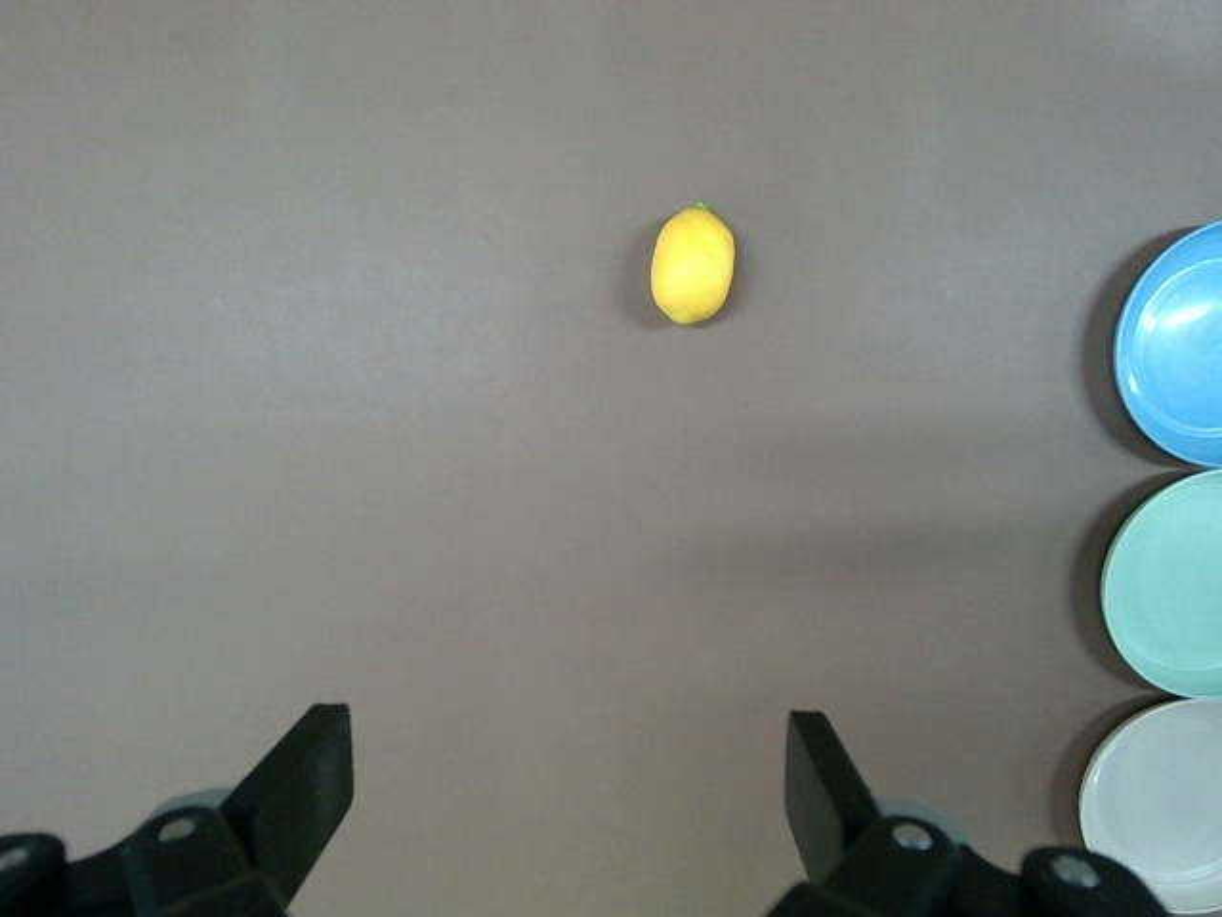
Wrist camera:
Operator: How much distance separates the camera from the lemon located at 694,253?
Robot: I'd estimate 54.4 centimetres.
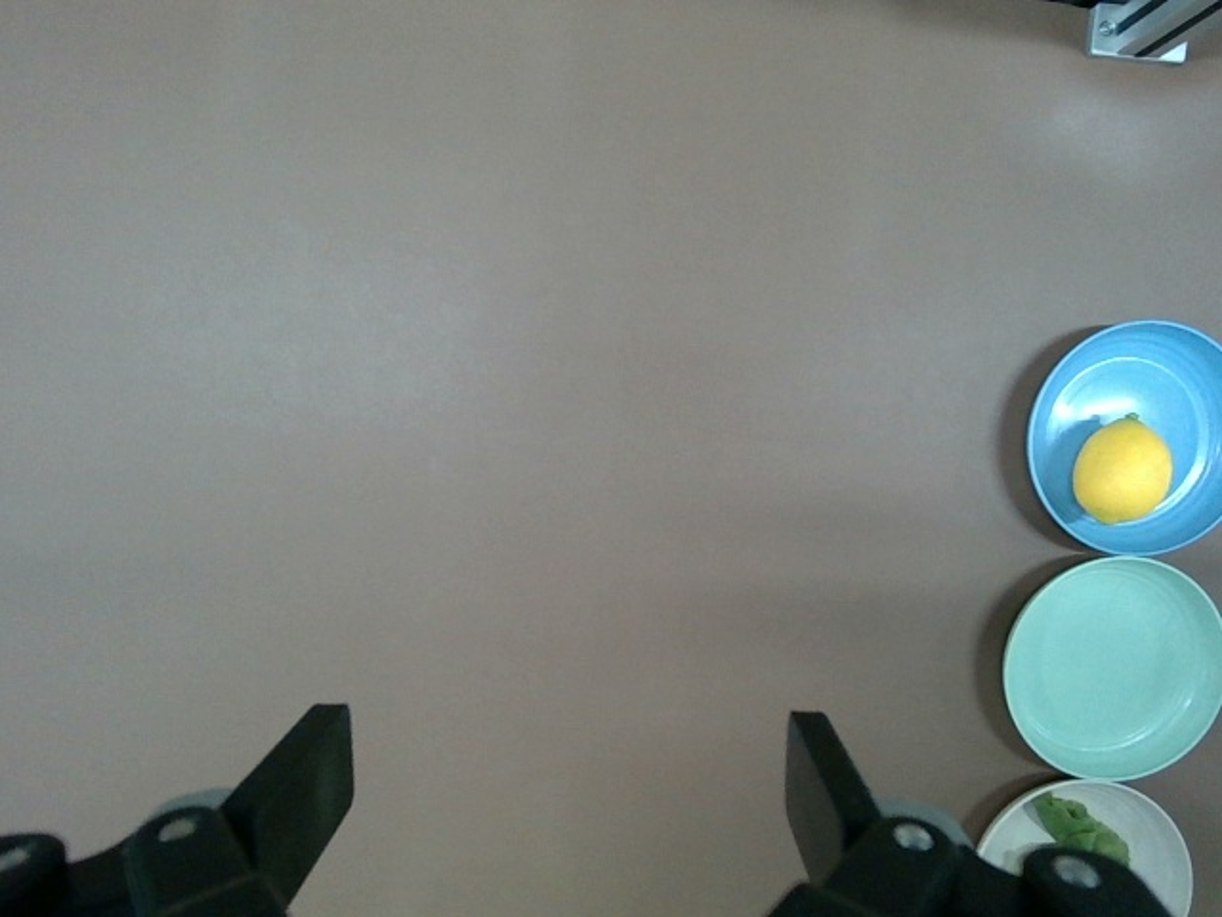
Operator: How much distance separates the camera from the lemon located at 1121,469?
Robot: I'd estimate 57.1 centimetres.
